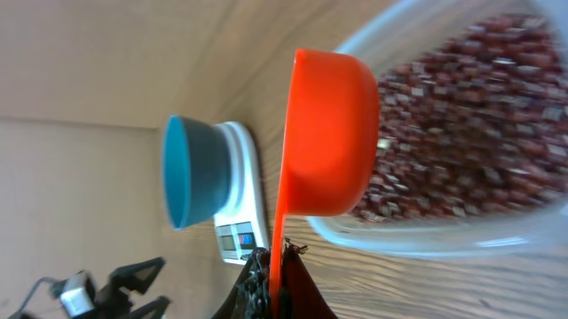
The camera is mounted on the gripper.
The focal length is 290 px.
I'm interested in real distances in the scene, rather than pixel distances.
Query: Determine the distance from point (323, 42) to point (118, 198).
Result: 99.7 centimeters
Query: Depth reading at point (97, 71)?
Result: 67.4 centimeters
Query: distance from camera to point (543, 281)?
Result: 14.9 centimeters
